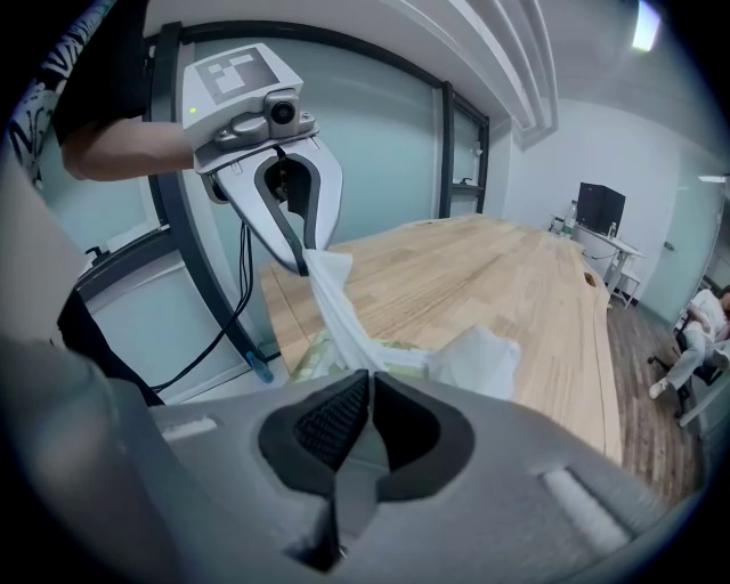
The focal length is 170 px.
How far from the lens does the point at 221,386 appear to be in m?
0.76

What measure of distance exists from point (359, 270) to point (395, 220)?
0.97 meters

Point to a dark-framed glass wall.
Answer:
[378, 124]

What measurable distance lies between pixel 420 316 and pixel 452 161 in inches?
61.63

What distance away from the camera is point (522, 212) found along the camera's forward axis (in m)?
1.79

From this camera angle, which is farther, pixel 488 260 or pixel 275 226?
pixel 488 260

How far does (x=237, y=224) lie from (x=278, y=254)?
77.3 centimetres

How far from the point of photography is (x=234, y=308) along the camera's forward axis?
0.74 metres

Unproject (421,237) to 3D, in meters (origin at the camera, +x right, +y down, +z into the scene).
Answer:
(0.184, -0.174, 0.578)

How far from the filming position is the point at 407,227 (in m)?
0.72

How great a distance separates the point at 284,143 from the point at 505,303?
370 mm

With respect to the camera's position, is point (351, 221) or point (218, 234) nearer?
point (218, 234)

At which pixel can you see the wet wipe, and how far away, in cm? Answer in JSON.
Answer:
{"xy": [331, 302], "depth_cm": 10.4}

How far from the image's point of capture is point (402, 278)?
1.127ft

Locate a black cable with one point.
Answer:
(237,314)

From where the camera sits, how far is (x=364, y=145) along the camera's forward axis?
0.83 m

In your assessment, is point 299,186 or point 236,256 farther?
point 236,256

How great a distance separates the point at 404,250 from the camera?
0.48 metres

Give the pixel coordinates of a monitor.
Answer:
(599, 208)

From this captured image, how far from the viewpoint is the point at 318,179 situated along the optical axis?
0.381 ft

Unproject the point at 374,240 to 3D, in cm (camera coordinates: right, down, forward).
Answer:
(2.0, -16.1, 57.5)
